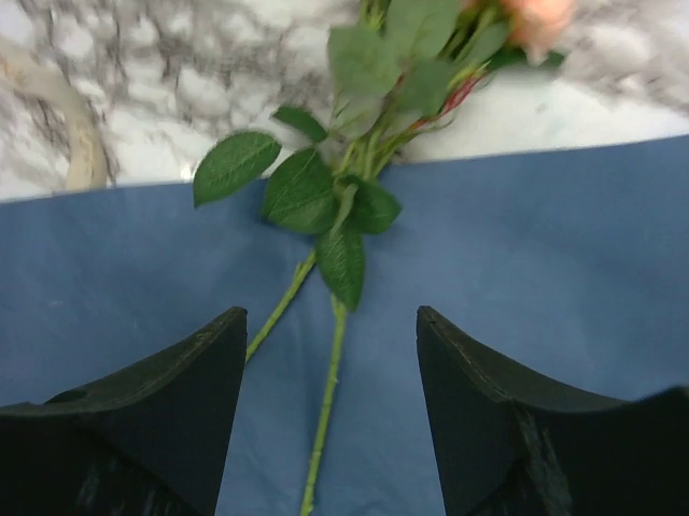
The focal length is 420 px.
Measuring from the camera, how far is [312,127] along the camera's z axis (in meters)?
0.236

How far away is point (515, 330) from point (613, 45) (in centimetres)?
19.1

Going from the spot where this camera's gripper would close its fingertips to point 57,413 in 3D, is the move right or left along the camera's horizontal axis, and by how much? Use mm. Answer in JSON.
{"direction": "left", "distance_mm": 34}

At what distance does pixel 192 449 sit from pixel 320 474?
0.601 feet

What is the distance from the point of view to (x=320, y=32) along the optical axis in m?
0.269

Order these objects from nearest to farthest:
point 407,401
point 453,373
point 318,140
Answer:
point 453,373
point 318,140
point 407,401

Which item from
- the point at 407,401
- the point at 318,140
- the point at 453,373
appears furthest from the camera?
the point at 407,401

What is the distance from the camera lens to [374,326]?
0.260 m

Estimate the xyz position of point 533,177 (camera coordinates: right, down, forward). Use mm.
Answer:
(115, -51, 261)

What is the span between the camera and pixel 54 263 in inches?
10.45

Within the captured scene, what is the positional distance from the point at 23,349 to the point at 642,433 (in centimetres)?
32.5

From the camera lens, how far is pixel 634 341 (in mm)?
255

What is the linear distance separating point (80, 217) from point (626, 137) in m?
0.348

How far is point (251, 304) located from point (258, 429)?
0.077 meters

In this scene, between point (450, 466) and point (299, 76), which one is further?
point (299, 76)

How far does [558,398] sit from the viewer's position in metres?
0.067

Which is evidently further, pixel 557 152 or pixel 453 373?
pixel 557 152

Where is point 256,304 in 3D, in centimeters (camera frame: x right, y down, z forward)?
(-5.6, 2.8, 26.2)

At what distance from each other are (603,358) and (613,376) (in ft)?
0.041

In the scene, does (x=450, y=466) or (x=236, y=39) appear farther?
(x=236, y=39)

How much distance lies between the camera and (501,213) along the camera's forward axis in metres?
0.260

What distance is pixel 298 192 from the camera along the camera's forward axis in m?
0.217

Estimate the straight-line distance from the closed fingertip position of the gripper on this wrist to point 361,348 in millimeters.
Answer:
116

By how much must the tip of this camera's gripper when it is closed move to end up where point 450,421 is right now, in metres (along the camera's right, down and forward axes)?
(0.031, 0.019, -0.049)

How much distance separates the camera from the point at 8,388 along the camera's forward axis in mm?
262

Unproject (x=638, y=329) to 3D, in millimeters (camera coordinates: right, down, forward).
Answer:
(178, 42, 255)

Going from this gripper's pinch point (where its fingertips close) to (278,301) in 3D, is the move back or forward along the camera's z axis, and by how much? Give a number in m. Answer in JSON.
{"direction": "forward", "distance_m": 0.112}
